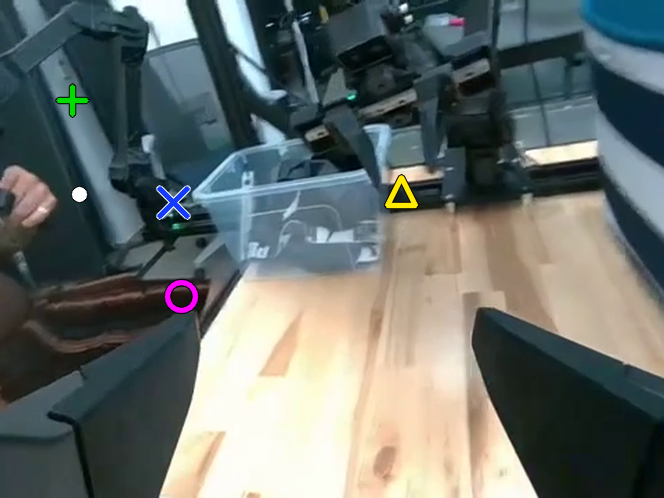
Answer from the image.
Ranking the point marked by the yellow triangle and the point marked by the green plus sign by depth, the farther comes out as the point marked by the green plus sign.
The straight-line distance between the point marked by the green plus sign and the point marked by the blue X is 2060 mm.
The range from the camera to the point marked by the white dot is 2413 mm.
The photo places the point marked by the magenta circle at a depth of 696 mm.
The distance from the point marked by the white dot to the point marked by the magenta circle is 2115 mm.
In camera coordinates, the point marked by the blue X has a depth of 873 mm.
